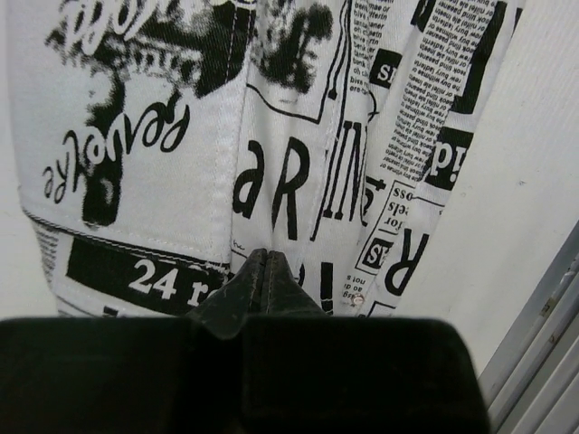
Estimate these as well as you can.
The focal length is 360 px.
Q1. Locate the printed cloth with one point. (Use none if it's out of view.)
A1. column 298, row 136

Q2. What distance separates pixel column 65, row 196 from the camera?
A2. 180 mm

